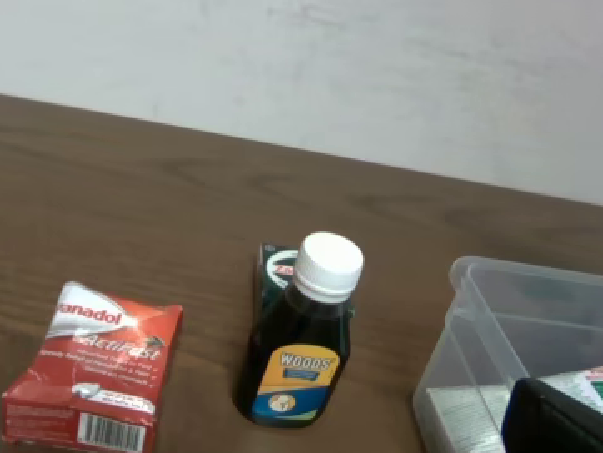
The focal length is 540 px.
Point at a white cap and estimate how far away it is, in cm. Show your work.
Pixel: (328, 262)
Endpoints: (315, 300), (339, 236)
Size in pixels = √((339 − 315)² + (300 − 236)²) = 68 px
True size ≈ 3.2 cm
Distance = focal length × true size ÷ size in pixels = 540 × 3.2 ÷ 68 = 25.4 cm
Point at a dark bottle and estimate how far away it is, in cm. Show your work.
Pixel: (300, 335)
Endpoints: (262, 313), (348, 352)
Size in pixels = √((348 − 262)² + (352 − 313)²) = 94 px
True size ≈ 4.7 cm
Distance = focal length × true size ÷ size in pixels = 540 × 4.7 ÷ 94 = 27.0 cm
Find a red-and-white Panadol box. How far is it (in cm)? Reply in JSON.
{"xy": [82, 400], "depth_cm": 24.6}
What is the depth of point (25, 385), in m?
0.246
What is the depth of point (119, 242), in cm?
40.9
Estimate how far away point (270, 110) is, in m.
0.590
